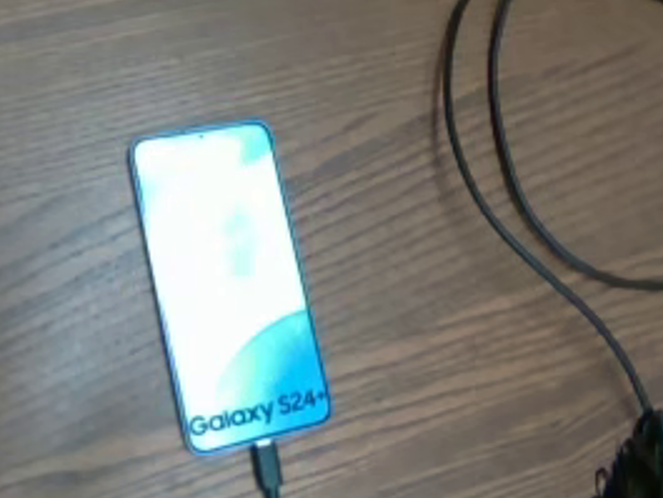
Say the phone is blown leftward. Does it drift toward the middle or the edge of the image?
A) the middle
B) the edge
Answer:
B
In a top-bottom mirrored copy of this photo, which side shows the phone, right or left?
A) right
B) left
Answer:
B
